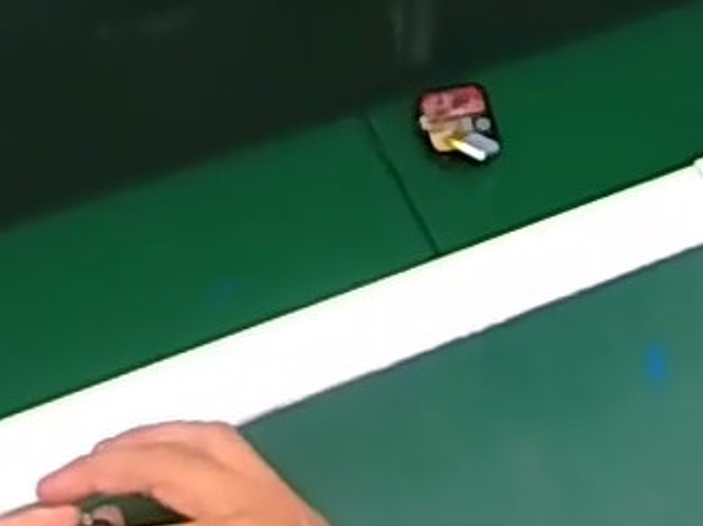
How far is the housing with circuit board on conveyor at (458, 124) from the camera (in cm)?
64.3
